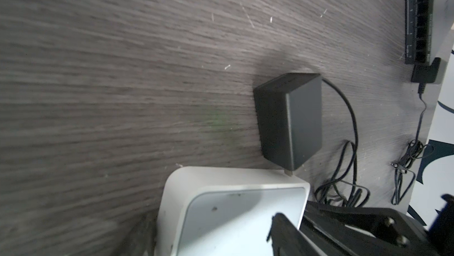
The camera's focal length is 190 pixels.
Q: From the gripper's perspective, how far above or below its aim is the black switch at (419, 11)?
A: up by 3.7in
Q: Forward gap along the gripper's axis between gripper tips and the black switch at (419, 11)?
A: approximately 7.4in
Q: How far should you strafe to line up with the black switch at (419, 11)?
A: right by 9.9in
